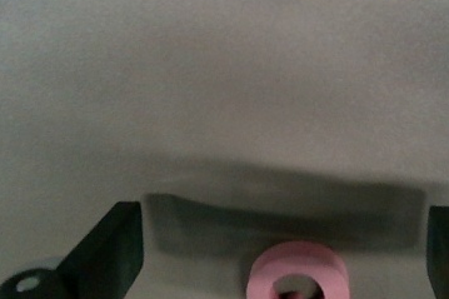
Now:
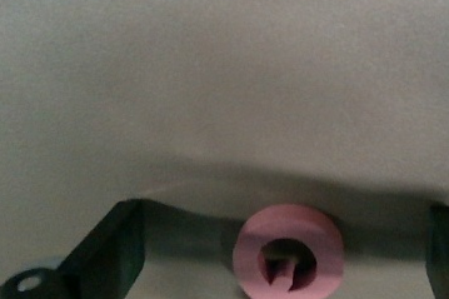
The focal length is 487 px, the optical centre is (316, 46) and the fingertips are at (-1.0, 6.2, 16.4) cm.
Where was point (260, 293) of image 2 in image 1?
out of view
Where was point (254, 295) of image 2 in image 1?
out of view
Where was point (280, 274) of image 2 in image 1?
out of view
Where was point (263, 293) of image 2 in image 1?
out of view
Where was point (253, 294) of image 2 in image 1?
out of view
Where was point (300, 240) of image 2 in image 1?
[308, 274]
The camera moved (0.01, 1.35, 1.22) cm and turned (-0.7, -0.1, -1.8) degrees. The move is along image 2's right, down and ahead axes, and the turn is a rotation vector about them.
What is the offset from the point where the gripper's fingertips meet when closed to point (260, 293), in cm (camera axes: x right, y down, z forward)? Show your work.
Same point in image 1: out of view, so can't triangulate
Depth: about 14.4 cm
Right of the camera = (x - centre x) * depth / focal length = (260 - 316) * 14.4 / 487 = -1.7 cm
Down from the camera = (y - centre y) * depth / focal length = (293 - 46) * 14.4 / 487 = 7.3 cm
From the fingertips = (right, down, depth) - fingertips = (-1.7, 7.3, 14.4) - (-1.0, 6.2, 16.4) = (-0.7, 1.1, -2.0) cm
Is that point where the fingertips would close? yes
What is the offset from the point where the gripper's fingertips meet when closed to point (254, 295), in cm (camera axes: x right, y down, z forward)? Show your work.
Same point in image 1: out of view, so can't triangulate
Depth: about 14.5 cm
Right of the camera = (x - centre x) * depth / focal length = (254 - 316) * 14.5 / 487 = -1.8 cm
Down from the camera = (y - centre y) * depth / focal length = (295 - 46) * 14.5 / 487 = 7.4 cm
From the fingertips = (right, down, depth) - fingertips = (-1.8, 7.4, 14.5) - (-1.0, 6.2, 16.4) = (-0.8, 1.2, -1.9) cm
Is that point where the fingertips would close? maybe
